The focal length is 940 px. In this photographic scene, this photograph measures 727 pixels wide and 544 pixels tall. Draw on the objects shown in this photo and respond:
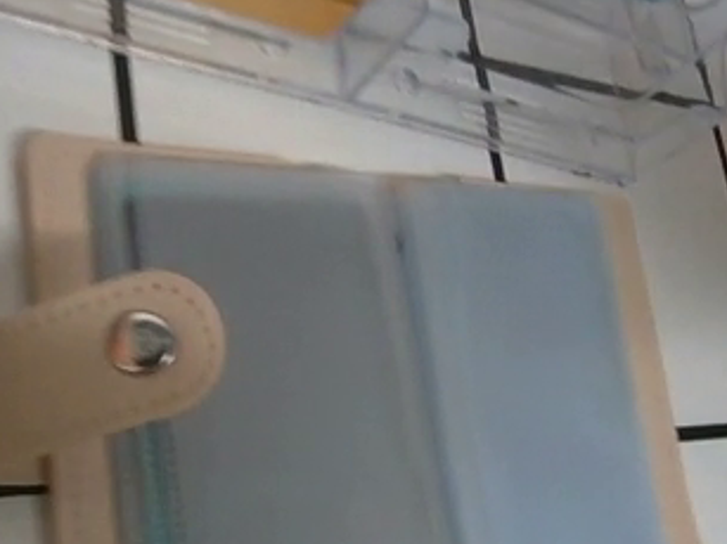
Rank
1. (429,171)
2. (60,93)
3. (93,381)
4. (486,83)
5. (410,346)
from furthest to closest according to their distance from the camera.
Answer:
(486,83), (429,171), (410,346), (60,93), (93,381)

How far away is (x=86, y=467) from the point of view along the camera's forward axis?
0.489 feet

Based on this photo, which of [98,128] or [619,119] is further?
[619,119]

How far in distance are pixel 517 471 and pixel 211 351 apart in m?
0.092

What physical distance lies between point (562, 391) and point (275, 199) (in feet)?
0.270

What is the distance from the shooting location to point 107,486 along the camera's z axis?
0.150m

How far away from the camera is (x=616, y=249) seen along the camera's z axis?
0.852 ft

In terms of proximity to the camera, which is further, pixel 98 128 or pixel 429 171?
pixel 429 171

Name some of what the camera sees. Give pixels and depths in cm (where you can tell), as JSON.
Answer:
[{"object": "clear tray", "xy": [595, 86]}, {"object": "grey card", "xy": [275, 500], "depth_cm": 16.6}]

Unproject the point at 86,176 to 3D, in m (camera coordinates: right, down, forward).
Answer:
(-0.051, -0.018, 0.170)

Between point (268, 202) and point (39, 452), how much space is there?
0.073m

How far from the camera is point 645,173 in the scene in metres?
0.279

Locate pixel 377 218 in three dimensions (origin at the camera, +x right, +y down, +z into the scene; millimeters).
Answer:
(3, -11, 208)

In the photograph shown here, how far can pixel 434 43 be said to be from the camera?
241mm

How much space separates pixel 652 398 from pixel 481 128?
0.259 feet

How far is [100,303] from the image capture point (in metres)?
0.135

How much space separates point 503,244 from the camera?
230 millimetres

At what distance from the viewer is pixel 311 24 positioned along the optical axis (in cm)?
20.8
